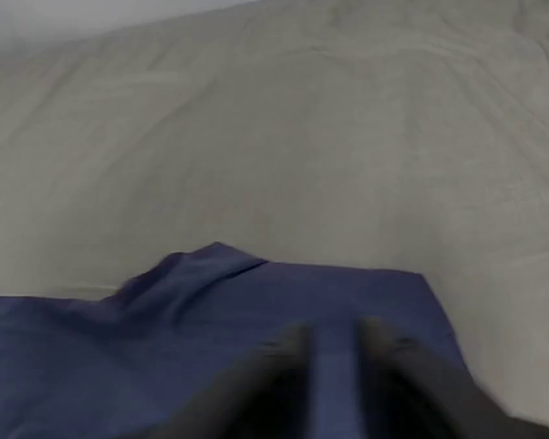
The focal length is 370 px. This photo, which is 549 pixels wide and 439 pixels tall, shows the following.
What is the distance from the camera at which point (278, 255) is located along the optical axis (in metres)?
0.276

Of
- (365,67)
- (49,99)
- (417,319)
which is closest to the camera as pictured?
(417,319)

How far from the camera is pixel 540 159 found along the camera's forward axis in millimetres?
260

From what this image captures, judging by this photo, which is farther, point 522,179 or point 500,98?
point 500,98

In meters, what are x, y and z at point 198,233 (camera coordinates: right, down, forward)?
(-0.064, 0.012, 0.308)

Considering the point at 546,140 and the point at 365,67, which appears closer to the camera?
the point at 546,140

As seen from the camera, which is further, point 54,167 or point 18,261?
point 54,167

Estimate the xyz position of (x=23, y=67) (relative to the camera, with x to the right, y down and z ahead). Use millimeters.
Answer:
(-721, -382, 829)

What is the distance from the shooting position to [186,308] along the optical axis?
0.805ft

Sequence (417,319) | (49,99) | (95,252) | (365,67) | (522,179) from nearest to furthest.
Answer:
(417,319) → (522,179) → (95,252) → (365,67) → (49,99)

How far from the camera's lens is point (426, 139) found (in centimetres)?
31.1

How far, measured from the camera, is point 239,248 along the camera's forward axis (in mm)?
288

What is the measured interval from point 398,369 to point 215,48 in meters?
0.590

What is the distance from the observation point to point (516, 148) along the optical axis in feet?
0.903

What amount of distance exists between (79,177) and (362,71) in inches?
14.28

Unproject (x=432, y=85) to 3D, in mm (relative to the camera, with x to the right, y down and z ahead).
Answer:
(175, -148, 365)

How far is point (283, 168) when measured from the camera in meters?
0.332

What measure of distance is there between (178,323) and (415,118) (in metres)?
0.281

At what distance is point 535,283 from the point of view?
0.204 metres

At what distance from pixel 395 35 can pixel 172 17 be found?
0.667m

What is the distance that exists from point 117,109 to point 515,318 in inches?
20.71

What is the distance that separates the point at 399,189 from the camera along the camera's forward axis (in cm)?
28.5

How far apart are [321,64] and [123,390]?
1.365 feet
